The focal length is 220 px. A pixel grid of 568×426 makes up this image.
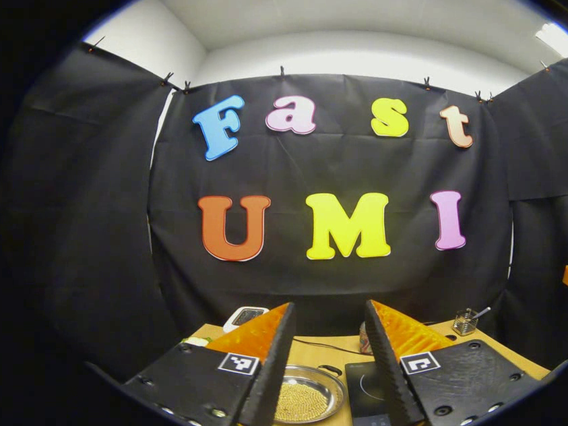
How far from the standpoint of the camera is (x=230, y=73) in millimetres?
996

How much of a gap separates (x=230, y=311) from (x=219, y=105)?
997 mm

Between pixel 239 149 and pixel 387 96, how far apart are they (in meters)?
0.70

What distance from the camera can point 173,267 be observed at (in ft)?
2.65

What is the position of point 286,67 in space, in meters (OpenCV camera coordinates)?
(-0.047, -0.898, 0.939)

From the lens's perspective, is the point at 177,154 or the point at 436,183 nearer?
the point at 436,183

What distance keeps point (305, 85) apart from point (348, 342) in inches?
47.20

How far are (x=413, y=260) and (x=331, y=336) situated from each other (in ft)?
1.51

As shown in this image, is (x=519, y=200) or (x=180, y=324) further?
(x=180, y=324)

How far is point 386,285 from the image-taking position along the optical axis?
0.69 metres

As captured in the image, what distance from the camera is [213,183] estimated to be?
821 mm

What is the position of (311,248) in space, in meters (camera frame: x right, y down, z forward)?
(0.094, 0.141, 0.742)

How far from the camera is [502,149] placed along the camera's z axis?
22.44 inches

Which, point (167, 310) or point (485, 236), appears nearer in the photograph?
point (485, 236)

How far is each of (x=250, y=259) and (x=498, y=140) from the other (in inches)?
49.91

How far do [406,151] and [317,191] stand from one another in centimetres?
41.0

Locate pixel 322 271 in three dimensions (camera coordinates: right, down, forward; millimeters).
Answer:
(129, 237, 726)

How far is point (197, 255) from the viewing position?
795 millimetres

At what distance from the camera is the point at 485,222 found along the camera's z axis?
594 mm

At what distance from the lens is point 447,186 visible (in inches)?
26.30

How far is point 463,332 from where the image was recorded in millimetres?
415
